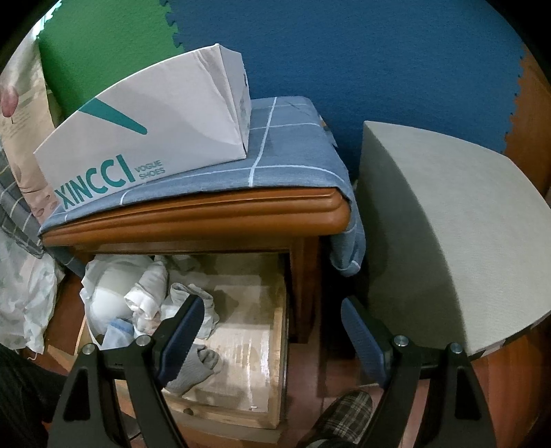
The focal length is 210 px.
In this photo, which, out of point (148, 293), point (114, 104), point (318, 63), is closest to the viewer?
point (114, 104)

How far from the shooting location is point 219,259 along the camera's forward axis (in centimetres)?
38.7

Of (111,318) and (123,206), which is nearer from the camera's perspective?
(123,206)

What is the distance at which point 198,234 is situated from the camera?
157mm

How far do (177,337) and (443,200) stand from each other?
0.836 ft

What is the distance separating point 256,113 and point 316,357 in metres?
0.550

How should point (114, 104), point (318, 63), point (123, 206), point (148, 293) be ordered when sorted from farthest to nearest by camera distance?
point (318, 63)
point (148, 293)
point (123, 206)
point (114, 104)

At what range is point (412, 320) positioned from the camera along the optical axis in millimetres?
175

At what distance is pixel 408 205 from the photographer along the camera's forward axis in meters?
0.196

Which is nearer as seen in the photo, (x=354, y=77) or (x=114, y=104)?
(x=114, y=104)

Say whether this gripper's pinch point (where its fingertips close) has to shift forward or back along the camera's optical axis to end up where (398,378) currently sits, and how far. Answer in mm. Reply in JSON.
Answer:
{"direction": "back", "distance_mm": 79}

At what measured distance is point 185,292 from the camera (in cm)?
28.8

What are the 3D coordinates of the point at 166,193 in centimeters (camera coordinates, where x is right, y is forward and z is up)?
(-8.6, 15.5, 3.6)

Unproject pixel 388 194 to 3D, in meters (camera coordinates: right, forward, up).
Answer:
(0.161, 0.256, 0.060)

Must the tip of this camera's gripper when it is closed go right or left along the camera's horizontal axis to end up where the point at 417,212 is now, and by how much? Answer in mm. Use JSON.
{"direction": "right", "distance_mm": 145}

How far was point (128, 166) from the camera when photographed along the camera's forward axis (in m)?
0.174

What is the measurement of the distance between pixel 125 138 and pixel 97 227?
98 mm

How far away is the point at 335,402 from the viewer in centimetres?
37.2

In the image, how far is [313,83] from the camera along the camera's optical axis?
0.388 metres

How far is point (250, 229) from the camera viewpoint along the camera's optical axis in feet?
0.498

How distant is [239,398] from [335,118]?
0.595m

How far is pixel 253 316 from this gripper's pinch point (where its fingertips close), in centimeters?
20.3

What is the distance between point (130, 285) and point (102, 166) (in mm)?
219

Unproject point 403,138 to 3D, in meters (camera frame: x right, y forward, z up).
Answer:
(0.217, 0.273, 0.164)

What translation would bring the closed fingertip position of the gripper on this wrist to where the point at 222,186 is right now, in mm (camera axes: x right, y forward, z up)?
(-37, 21, 74)

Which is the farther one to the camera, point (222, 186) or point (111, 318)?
point (111, 318)

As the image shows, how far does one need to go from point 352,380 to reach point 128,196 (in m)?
0.578
